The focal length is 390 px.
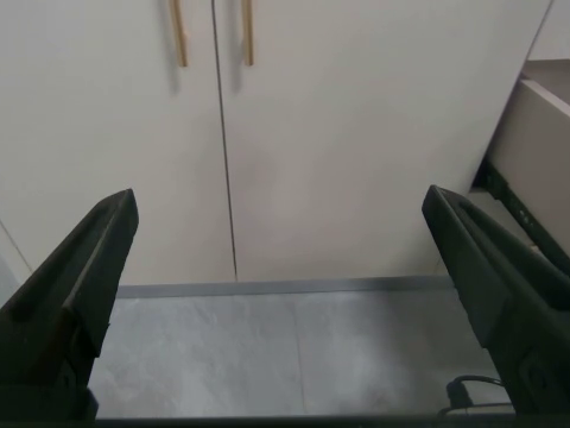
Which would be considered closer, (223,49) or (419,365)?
(223,49)

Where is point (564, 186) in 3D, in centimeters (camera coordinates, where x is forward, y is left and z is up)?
(50.7, -35.3, 3.5)

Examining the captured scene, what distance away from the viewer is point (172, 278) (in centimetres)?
78.3

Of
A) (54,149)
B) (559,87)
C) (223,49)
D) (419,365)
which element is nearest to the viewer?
(223,49)

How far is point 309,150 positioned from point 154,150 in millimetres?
239

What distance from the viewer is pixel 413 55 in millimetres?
520

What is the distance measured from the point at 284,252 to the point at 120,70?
0.436 m

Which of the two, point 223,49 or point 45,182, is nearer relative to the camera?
point 223,49

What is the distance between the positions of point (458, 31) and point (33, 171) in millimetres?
647

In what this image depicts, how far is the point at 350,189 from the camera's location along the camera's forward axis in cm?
66.5

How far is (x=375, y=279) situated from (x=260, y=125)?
517mm

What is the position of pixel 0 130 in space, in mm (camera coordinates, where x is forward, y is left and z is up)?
(524, 416, 123)

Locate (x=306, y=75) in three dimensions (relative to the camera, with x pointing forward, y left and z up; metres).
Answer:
(0.524, -0.029, 0.187)

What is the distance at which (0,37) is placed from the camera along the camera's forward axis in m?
0.446

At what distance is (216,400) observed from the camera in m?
0.735

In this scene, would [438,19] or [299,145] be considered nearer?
[438,19]

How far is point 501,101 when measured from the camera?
1.895 feet

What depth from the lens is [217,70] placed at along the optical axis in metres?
0.509

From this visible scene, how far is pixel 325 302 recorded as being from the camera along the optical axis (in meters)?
0.910

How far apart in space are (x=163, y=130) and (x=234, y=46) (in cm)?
16.1

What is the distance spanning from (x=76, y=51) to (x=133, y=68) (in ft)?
0.237

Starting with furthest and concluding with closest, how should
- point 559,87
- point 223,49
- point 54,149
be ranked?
point 559,87 → point 54,149 → point 223,49

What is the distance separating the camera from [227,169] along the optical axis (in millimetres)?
616
